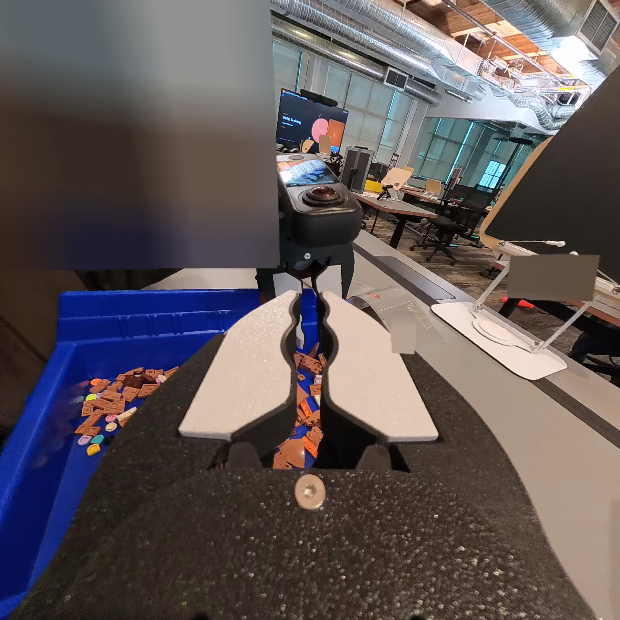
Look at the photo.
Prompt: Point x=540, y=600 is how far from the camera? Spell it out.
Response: thirty-nine millimetres

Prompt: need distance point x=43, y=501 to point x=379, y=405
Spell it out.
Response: two hundred forty-nine millimetres

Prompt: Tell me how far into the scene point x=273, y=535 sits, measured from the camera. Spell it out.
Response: forty-four millimetres

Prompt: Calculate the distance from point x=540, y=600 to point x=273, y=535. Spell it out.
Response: forty-one millimetres

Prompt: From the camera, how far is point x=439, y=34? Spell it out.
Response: four thousand three hundred seventy-one millimetres

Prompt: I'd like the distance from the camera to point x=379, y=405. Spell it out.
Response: seventy-one millimetres

